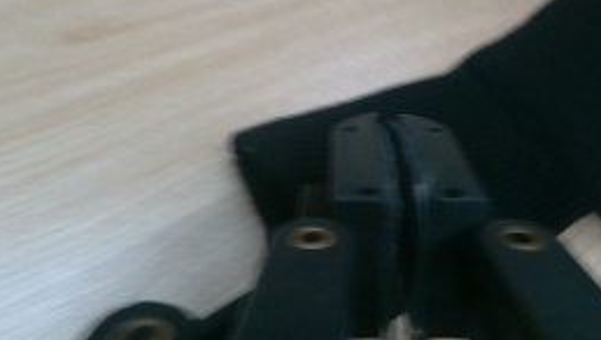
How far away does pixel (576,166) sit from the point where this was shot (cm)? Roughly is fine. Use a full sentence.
In this image, the depth of pixel (576,166) is roughly 17cm.
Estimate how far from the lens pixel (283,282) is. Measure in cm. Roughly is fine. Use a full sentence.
Pixel (283,282) lies at roughly 7cm from the camera.
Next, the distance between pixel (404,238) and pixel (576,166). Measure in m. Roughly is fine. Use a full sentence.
Measured point to point, pixel (404,238) and pixel (576,166) are 0.11m apart.
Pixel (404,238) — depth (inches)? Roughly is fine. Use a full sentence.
From the lens, pixel (404,238) is about 3in away.
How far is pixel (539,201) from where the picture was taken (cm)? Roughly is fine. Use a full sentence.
From the lens, pixel (539,201) is about 16cm away.
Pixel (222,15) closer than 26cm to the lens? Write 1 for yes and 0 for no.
1
